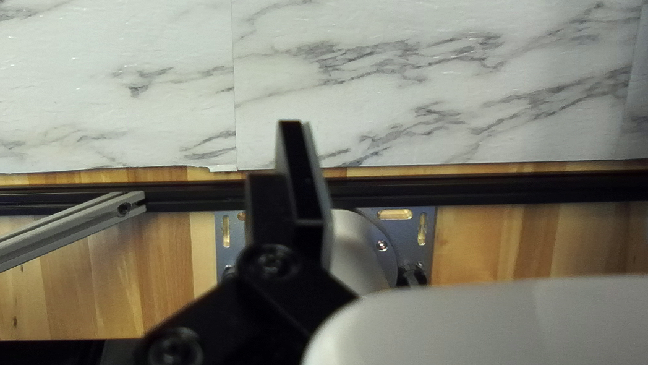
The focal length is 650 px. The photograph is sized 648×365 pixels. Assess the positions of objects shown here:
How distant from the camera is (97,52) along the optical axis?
48.1 centimetres

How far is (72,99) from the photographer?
49.3cm

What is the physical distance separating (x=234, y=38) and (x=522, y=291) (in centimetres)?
43.5

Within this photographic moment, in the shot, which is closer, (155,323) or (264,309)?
(264,309)

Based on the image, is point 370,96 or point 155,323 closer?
point 370,96

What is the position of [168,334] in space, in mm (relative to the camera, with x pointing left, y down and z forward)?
(23, 23, 96)

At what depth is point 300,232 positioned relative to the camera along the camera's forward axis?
11.2cm

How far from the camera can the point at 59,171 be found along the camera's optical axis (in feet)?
1.694

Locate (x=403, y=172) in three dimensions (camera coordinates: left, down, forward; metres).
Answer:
(-0.063, -0.009, 0.557)

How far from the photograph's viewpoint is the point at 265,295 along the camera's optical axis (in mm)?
101

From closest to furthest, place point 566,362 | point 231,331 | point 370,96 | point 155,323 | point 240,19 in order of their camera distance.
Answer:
1. point 566,362
2. point 231,331
3. point 240,19
4. point 370,96
5. point 155,323

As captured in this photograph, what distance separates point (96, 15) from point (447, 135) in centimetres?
29.4

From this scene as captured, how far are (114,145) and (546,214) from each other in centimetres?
36.9

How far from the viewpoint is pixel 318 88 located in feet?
1.696

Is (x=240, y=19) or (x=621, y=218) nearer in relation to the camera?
(x=240, y=19)

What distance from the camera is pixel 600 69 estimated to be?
1.774ft

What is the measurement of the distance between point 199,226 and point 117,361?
663 millimetres

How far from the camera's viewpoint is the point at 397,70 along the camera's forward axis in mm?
520

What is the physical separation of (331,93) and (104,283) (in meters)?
0.264

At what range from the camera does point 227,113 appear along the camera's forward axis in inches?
20.31

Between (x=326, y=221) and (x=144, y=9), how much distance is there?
40.8 cm

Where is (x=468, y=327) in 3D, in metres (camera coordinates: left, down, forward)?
(-0.016, 0.016, 0.079)

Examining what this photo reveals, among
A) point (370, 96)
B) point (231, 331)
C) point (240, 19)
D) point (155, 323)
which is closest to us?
point (231, 331)
